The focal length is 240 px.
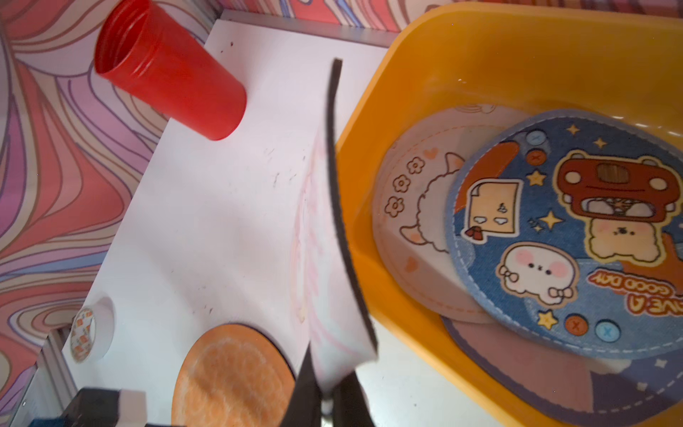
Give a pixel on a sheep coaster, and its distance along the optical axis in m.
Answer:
(414,207), 0.255 m

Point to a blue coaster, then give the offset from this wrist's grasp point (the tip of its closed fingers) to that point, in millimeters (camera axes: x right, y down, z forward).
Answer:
(554,228), offset (173, -39, 91)

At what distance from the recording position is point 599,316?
170 mm

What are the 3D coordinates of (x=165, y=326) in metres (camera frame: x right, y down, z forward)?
(-0.260, 0.164, 0.372)

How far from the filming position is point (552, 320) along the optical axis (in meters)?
0.18

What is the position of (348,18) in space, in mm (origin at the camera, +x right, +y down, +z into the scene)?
(22, -260, 341)

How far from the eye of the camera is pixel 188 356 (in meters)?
0.34

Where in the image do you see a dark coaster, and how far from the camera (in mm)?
(518, 370), 182 mm

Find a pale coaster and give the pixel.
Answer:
(317, 258)

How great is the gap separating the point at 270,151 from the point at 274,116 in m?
0.05

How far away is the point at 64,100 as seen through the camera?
1.304ft

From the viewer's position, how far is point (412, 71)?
0.25 metres

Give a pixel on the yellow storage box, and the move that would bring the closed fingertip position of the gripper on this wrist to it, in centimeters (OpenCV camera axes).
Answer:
(480, 54), offset (14.2, -19.3, 13.5)

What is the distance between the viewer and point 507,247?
0.20 meters

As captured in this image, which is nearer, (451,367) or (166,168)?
(451,367)

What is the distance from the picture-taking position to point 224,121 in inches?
14.98

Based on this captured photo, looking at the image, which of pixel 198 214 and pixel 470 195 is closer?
pixel 470 195

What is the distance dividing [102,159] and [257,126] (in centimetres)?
34.1

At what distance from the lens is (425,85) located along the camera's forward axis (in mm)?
270

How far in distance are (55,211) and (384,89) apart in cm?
60.1

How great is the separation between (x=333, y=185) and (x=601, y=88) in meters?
0.28

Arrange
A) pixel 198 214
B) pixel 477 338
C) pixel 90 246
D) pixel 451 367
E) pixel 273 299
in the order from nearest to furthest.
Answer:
pixel 451 367 → pixel 477 338 → pixel 273 299 → pixel 198 214 → pixel 90 246

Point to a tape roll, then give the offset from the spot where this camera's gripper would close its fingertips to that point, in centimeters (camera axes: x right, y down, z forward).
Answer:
(92, 332), offset (-40.9, 13.8, 31.0)
